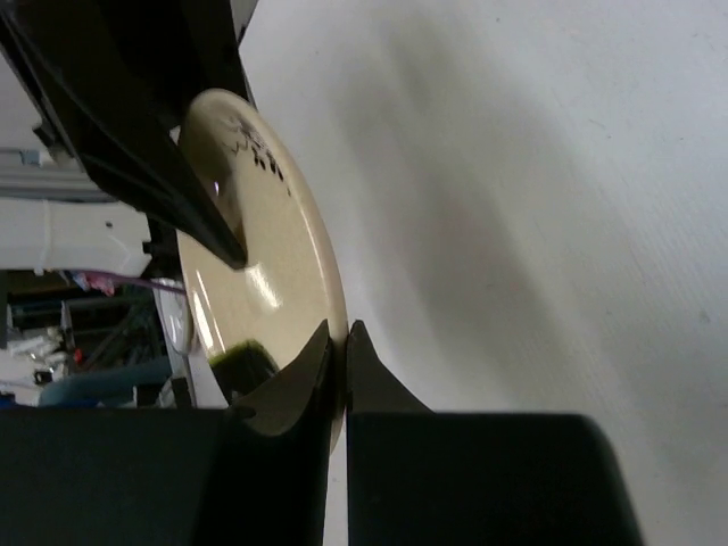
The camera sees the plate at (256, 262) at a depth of 7.8 in.
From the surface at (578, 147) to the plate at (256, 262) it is 7.5 in.
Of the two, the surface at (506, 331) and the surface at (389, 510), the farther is the surface at (506, 331).
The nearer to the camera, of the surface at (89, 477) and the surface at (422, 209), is the surface at (89, 477).
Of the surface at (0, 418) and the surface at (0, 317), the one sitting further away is the surface at (0, 317).
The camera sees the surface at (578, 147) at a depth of 9.9 in.
